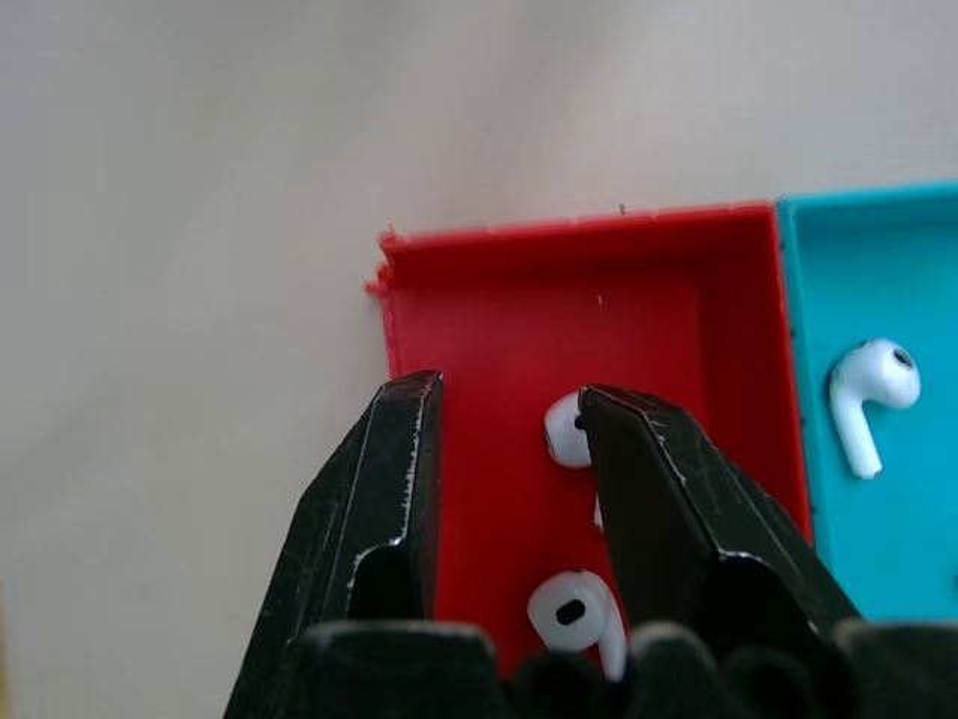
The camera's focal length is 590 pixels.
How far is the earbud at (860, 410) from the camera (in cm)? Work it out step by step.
Actual span ≈ 2.5 cm
Endpoints: (842, 446), (896, 344)
Span in the image = sqrt((896 - 842)^2 + (446 - 344)^2) = 115 px
Depth = focal length * actual span / span in the image = 590 * 2.5 / 115 = 12.8 cm
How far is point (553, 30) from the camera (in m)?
0.138
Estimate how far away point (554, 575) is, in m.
0.123
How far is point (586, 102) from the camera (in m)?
0.137
